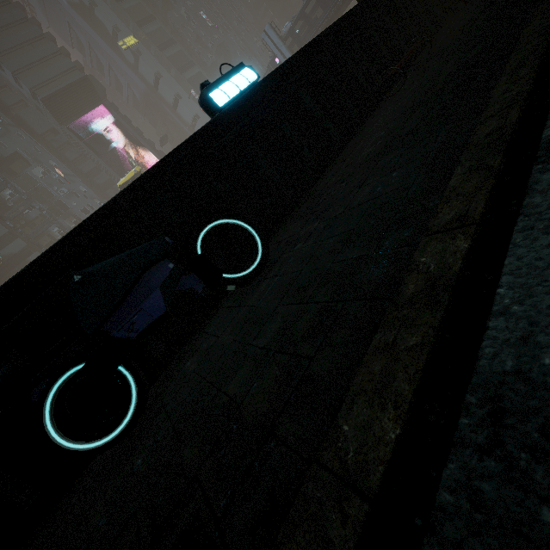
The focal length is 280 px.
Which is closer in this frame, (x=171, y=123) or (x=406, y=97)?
(x=406, y=97)

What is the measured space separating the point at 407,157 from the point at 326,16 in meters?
49.5

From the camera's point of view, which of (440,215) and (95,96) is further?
(95,96)

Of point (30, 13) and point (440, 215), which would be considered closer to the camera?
point (440, 215)

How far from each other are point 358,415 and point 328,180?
13.9ft

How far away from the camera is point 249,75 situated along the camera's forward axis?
16.0 ft

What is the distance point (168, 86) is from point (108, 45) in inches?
719

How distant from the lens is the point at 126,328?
9.33ft

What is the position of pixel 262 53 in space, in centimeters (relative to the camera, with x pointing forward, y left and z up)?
(7507, 327, 6040)

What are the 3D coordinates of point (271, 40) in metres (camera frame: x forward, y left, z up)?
(42.90, 0.53, 36.67)

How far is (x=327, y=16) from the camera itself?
124ft

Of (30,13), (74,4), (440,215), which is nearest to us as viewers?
(440,215)

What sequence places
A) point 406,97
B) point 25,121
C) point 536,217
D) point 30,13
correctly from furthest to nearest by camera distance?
point 30,13 → point 25,121 → point 406,97 → point 536,217

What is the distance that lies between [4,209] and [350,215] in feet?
202

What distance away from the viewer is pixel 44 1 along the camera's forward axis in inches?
2689

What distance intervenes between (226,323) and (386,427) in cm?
238

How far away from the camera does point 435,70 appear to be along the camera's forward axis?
4.71 metres

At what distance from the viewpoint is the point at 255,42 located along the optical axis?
73817 mm

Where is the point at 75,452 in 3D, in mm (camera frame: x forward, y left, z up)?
(2473, 1792, -1591)

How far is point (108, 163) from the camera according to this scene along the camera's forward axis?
68.1 m

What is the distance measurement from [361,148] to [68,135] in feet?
208

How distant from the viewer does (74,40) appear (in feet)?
243

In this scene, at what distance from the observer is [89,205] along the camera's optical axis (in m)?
50.1
